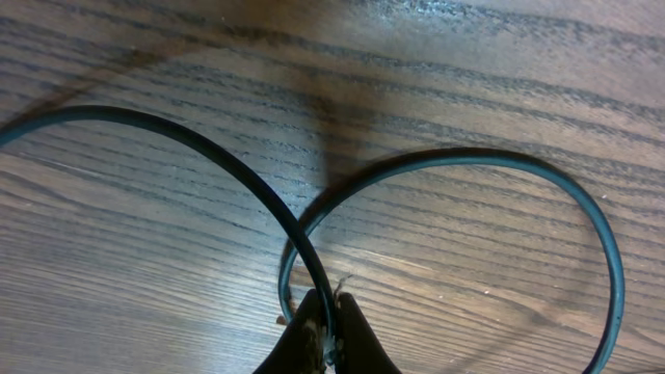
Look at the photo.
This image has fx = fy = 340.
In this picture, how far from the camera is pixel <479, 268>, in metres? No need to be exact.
Approximately 0.13 m

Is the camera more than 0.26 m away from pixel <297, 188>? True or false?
False

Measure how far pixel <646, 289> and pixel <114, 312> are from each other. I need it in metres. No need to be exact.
Approximately 0.23 m

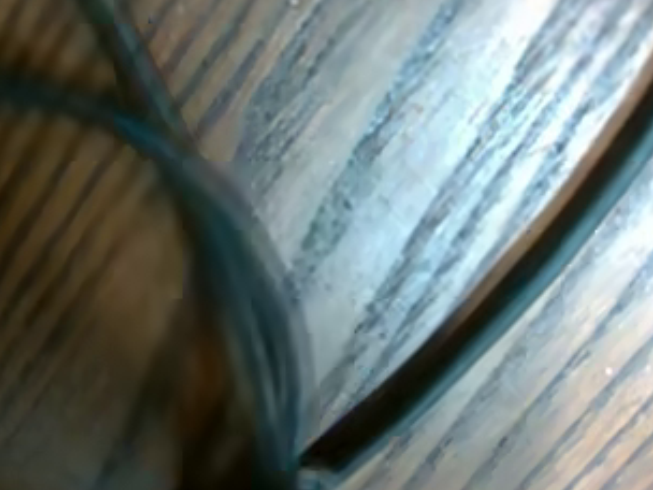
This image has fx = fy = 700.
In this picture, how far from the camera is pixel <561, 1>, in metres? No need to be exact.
Approximately 0.08 m

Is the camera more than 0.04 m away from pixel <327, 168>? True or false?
True

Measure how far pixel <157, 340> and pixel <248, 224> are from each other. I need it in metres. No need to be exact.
Approximately 0.02 m

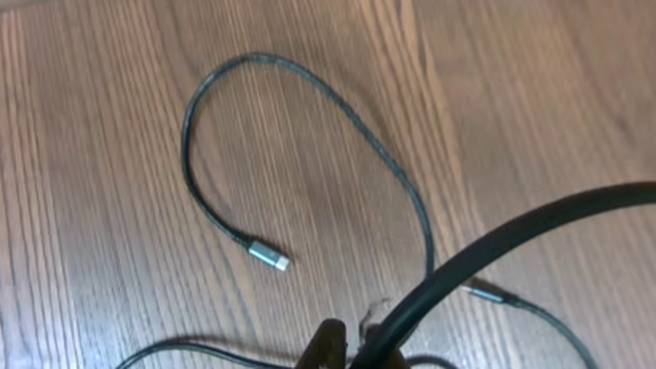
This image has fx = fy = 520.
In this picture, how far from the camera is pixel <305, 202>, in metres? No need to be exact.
Approximately 0.36 m

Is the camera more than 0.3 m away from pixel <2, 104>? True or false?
True

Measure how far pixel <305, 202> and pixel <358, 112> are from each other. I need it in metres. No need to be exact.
Approximately 0.07 m

